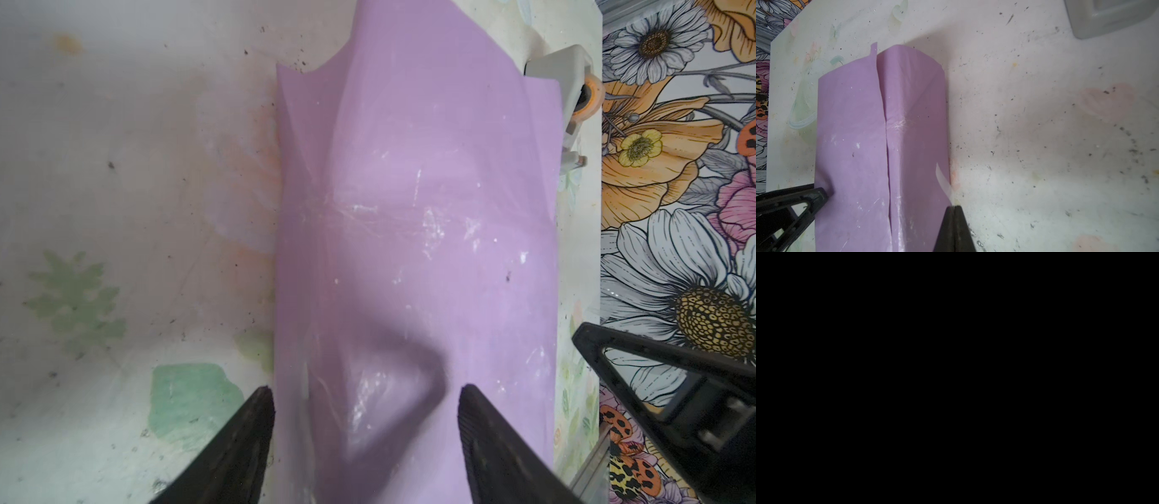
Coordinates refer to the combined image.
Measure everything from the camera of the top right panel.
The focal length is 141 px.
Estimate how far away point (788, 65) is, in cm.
41.3
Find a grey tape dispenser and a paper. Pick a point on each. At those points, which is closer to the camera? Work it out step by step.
Grey tape dispenser: pixel (1105, 17), depth ~ 11.3 cm
Paper: pixel (854, 130), depth ~ 13.7 cm
Comparison: 11.3 < 13.7
Closer: grey tape dispenser
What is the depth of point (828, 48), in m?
0.323
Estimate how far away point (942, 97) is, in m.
0.172
